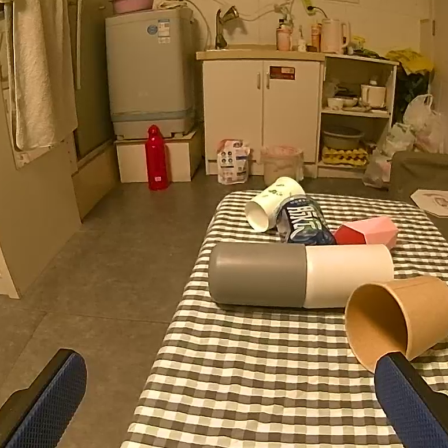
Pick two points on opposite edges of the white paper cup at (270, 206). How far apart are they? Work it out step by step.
Real span ≈ 10.0 cm
Endpoints: (249, 222), (299, 185)
Apparent span = √((299 - 249)² + (222 - 185)²) = 62 px
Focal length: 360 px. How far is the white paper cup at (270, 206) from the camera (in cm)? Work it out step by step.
Distance = focal length · real span / apparent span = 360 · 10.0 / 62 = 58.1 cm
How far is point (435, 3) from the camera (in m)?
1.64
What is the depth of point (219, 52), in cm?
184.5
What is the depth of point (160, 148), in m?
1.98
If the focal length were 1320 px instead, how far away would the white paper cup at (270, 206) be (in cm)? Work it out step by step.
Distance = focal length · real span / apparent span = 1320 · 10.0 / 62 = 212.9 cm
